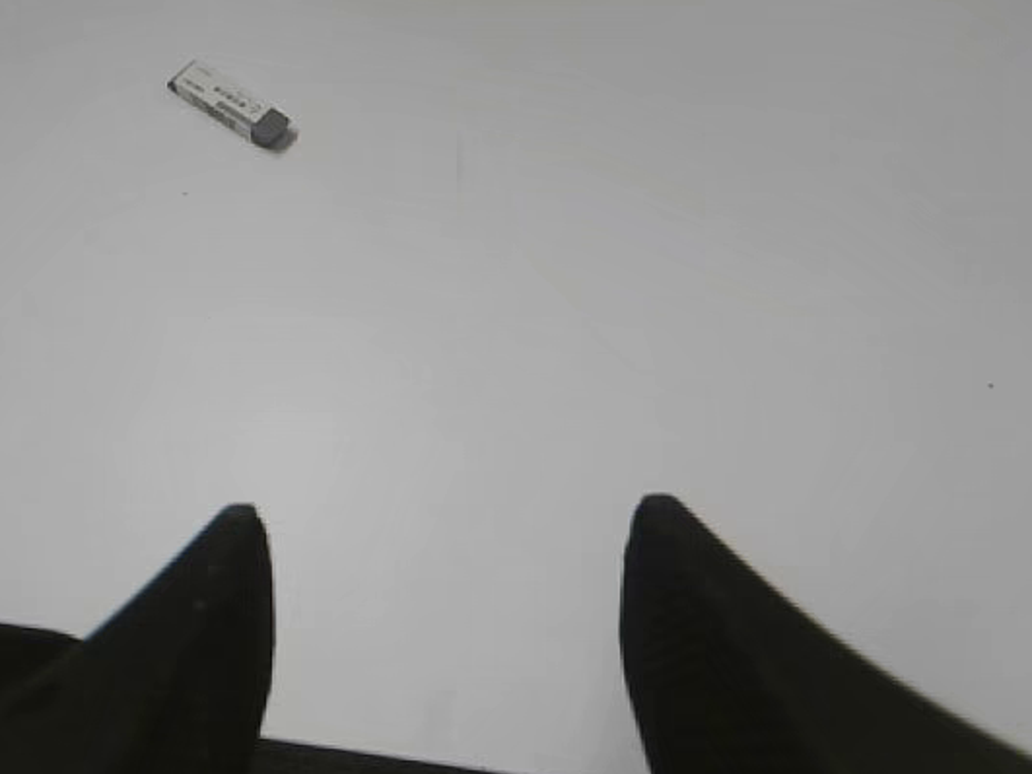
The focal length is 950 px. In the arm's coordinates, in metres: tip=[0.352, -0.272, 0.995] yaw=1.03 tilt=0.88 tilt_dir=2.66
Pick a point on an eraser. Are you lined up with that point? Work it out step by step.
Eraser: pixel (199, 84)
Going straight down, the gripper lands at: (489, 738)
Offset right in the image ≈ -0.119 m
Offset up in the image ≈ 0.269 m
Image right, in the arm's axes = (cos(yaw), sin(yaw)) = (cos(1.03), sin(1.03)) = (0.515, 0.857)
Image up, in the arm's axes = (-sin(yaw), cos(yaw)) = (-0.857, 0.515)
Move = offset right × image right + offset up × image up = -0.119 × (0.515, 0.857) + 0.269 × (-0.857, 0.515) = (-0.292, 0.037) m
Target = tip + move = (0.352, -0.272) + (-0.292, 0.037) = (0.060, -0.235) m
Length of the move = √((-0.292)² + 0.037²) = 0.294 m
Lined up (within 0.02 m)? 0.294 ≥ 0.02, so no
